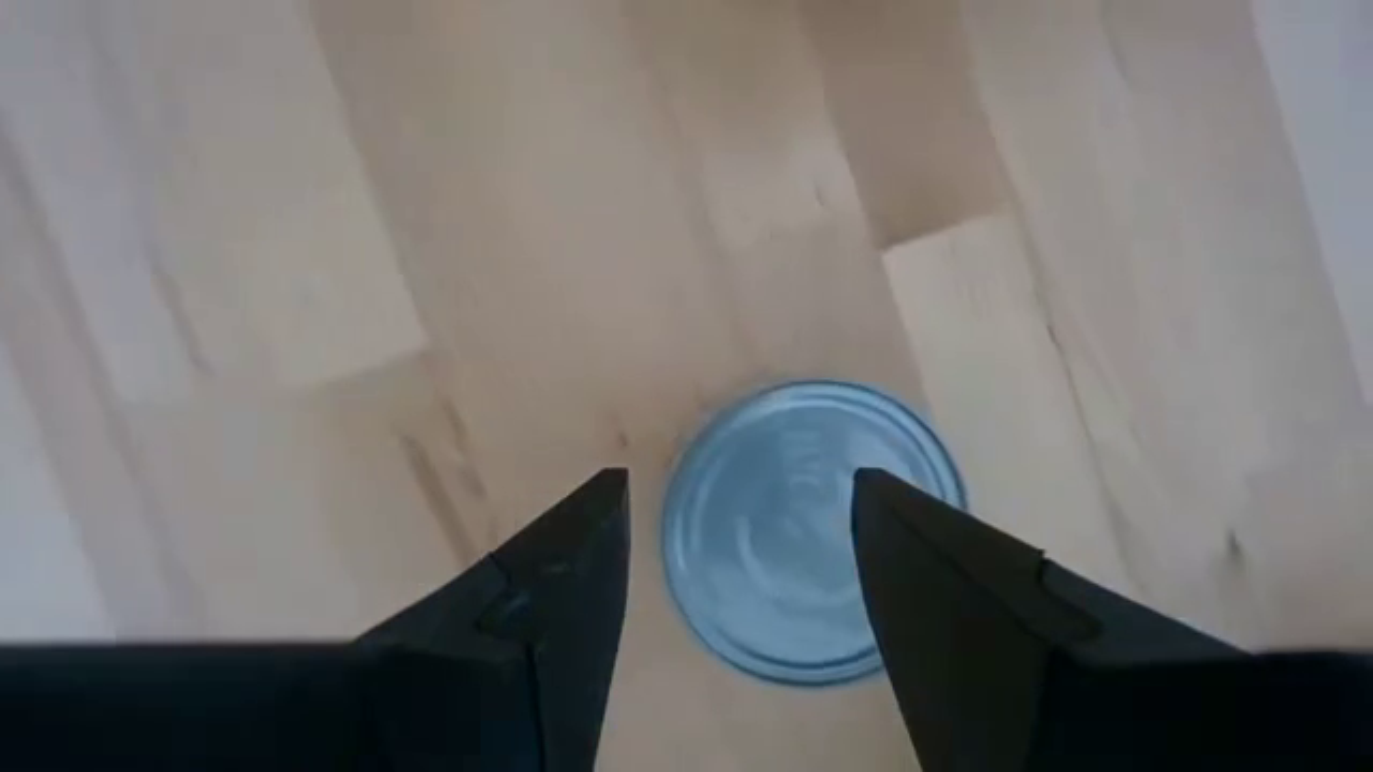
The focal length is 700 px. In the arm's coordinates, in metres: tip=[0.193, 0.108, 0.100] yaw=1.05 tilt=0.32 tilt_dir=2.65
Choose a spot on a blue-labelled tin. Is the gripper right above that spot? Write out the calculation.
Blue-labelled tin: at (760, 490)
Spot straight below the gripper: (722, 435)
Error right in the image ~ 0.012 m
Error up in the image ~ -0.016 m
Image right, in the arm's axes = (cos(yaw), sin(yaw)) = (cos(1.05), sin(1.05)) = (0.498, 0.867)
Image up, in the arm's axes = (-sin(yaw), cos(yaw)) = (-0.867, 0.498)
Move = error right * image right + error up * image up = 0.012 * (0.498, 0.867) + (-0.016) * (-0.867, 0.498) = (0.020, 0.002) m
Goal = tip + move = (0.193, 0.108) + (0.020, 0.002) = (0.213, 0.110) m
Distance to move = sqrt(0.020**2 + 0.002**2) = 0.02010 m
Lined up (within 0.02 m)? 0.02010 >= 0.02, so no
